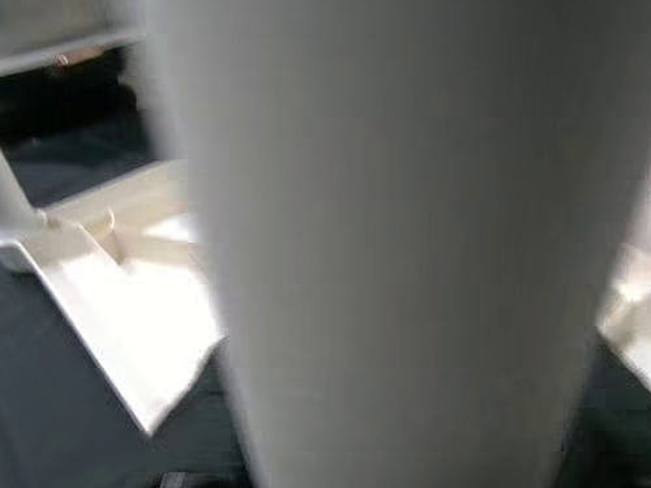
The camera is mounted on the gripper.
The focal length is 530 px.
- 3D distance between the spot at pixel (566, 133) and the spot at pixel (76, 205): 53 centimetres
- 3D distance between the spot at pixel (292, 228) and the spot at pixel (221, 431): 3 centimetres
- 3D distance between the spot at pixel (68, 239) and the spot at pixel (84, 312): 11 centimetres
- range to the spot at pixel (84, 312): 40 centimetres
